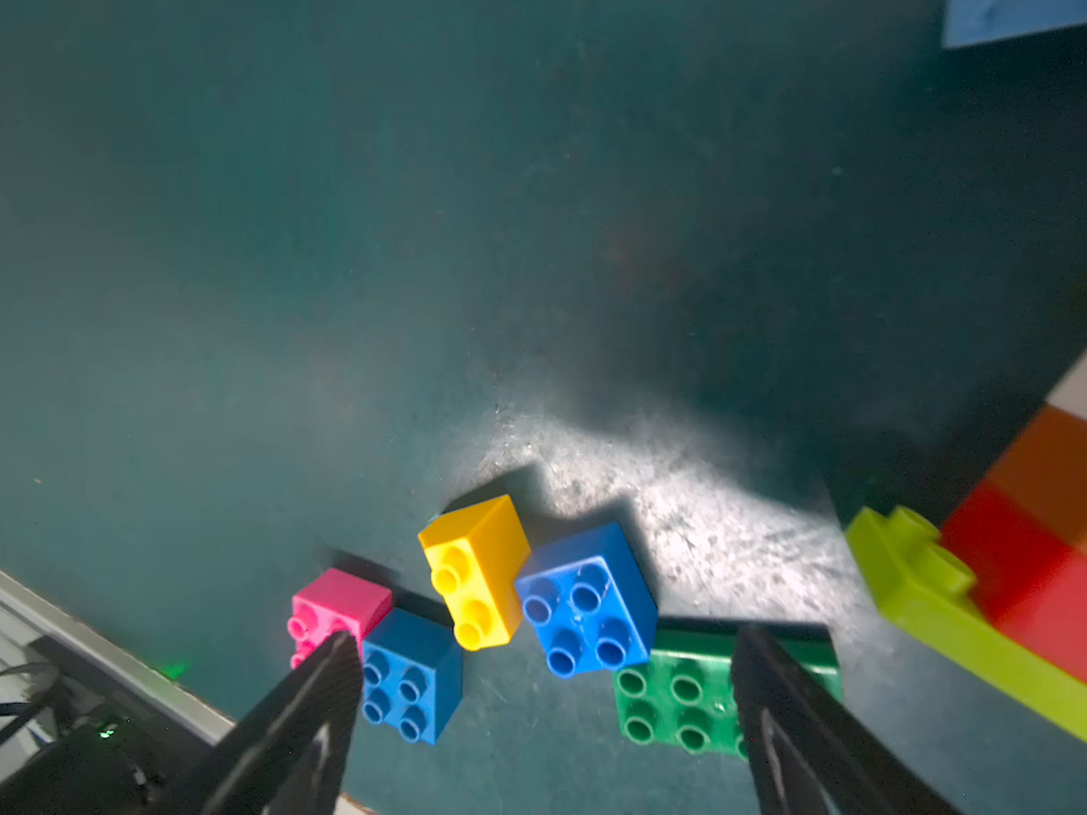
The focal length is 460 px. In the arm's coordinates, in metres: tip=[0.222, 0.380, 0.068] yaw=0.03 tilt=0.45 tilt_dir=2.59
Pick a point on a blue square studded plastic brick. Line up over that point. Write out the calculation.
Blue square studded plastic brick: at (582, 589)
Spot straight below the gripper: (585, 564)
Error right in the picture: about 0.000 m
Error up in the picture: about -0.007 m
Picture right, in the arm's axes = (cos(yaw), sin(yaw)) = (cos(0.03), sin(0.03)) = (1.000, 0.030)
Picture up, in the arm's axes = (-sin(yaw), cos(yaw)) = (-0.030, 1.000)
Move = error right * picture right + error up * picture up = 0.000 * (1.000, 0.030) + (-0.007) * (-0.030, 1.000) = (0.000, -0.007) m
New position = tip + move = (0.222, 0.380) + (0.000, -0.007) = (0.222, 0.373) m
Length of the move = sqrt(0.000^2 + (-0.007)^2) = 0.007 m
Lined up before the move (within 0.02 m)? 0.007 < 0.02, so yes
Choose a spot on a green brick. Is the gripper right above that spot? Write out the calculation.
Green brick: at (677, 705)
Spot straight below the gripper: (585, 564)
Error right in the picture: about 0.028 m
Error up in the picture: about -0.045 m
Picture right, in the arm's axes = (cos(yaw), sin(yaw)) = (cos(0.03), sin(0.03)) = (1.000, 0.030)
Picture up, in the arm's axes = (-sin(yaw), cos(yaw)) = (-0.030, 1.000)
Move = error right * picture right + error up * picture up = 0.028 * (1.000, 0.030) + (-0.045) * (-0.030, 1.000) = (0.029, -0.044) m
New position = tip + move = (0.222, 0.380) + (0.029, -0.044) = (0.251, 0.336) m
Length of the move = sqrt(0.029^2 + (-0.044)^2) = 0.053 m
Lined up (within 0.02 m)? 0.053 >= 0.02, so no
